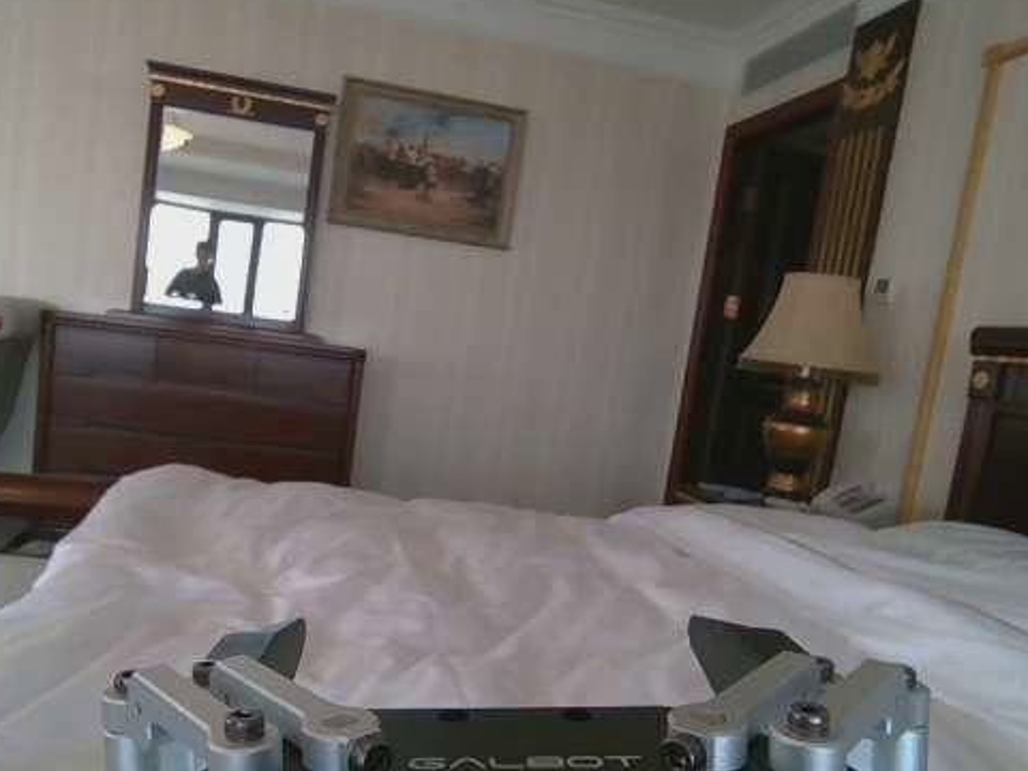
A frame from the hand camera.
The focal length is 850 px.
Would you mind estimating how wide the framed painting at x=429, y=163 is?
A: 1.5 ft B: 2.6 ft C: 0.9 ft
B
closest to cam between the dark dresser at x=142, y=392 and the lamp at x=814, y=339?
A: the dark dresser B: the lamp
B
